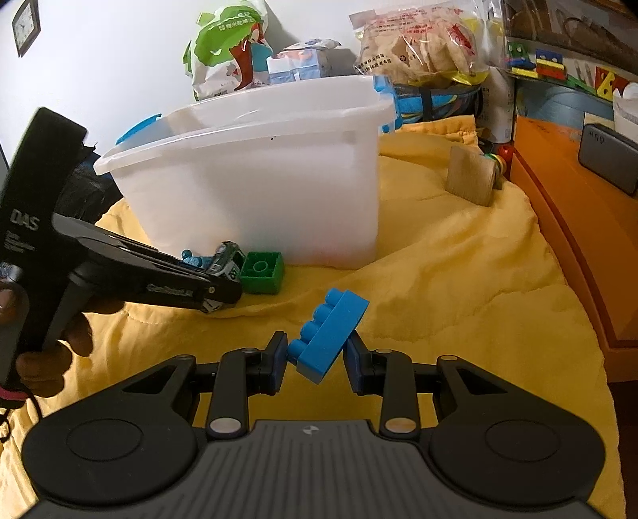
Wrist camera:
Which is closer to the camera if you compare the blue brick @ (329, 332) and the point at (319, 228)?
The blue brick @ (329, 332).
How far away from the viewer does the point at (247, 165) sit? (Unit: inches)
Approximately 8.0 inches.
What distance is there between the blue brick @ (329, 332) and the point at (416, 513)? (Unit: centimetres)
Approximately 10.2 centimetres.
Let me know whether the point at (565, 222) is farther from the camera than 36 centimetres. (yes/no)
No.
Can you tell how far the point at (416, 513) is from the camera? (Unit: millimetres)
Approximately 32 millimetres.
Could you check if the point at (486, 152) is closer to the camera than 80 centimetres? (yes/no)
Yes.
